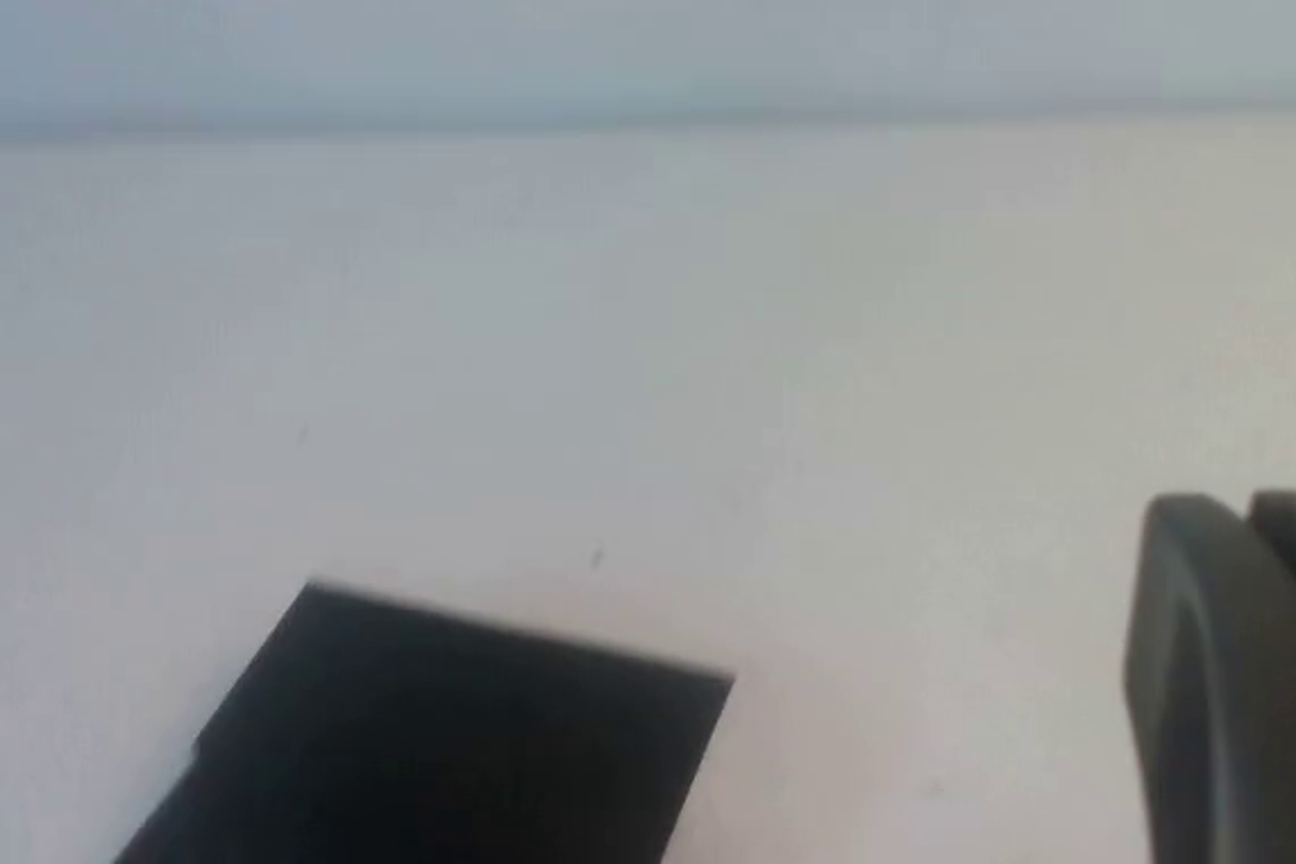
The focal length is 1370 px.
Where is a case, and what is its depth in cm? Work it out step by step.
Pixel: (455, 731)
Opposite edges: (207, 724), (713, 724)
Span in the image = 713 - 207 = 506 px
Real span ~ 17.1 cm
Depth = focal length * real span / span in the image = 1370 * 17.1 / 506 = 46.3 cm
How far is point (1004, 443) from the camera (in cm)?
57.1
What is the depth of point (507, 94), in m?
0.80
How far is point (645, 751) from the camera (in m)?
0.43
